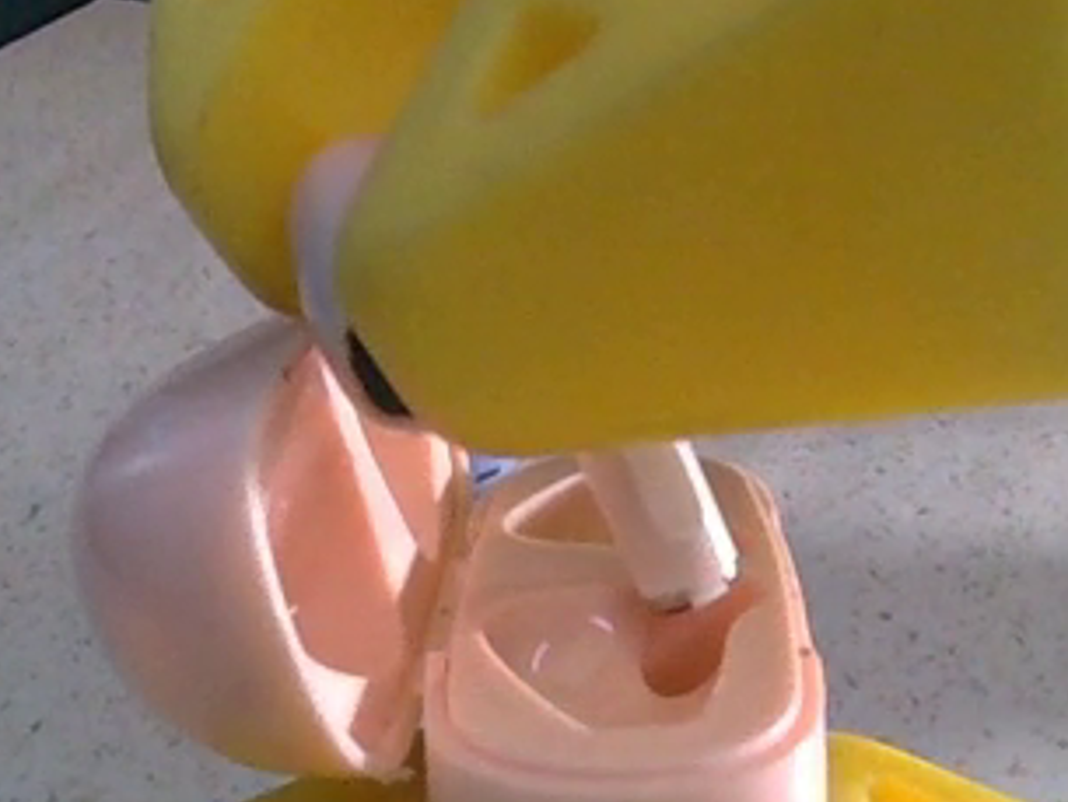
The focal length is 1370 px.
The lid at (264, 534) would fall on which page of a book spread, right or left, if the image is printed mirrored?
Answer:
right
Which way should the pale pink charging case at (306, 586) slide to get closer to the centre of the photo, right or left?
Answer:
right
